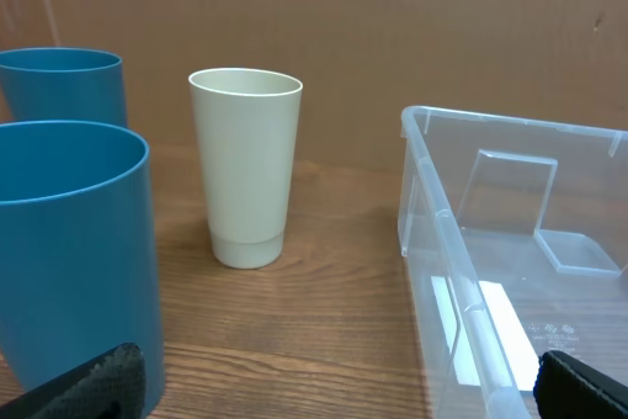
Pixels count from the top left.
If the gripper pushed the blue cup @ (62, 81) sideways away from itself, which way would the blue cup slide, right or left, from the camera's view?
Left.
Is the container @ (557, 210)'s pixel x-coordinate less than half the image width?
No.
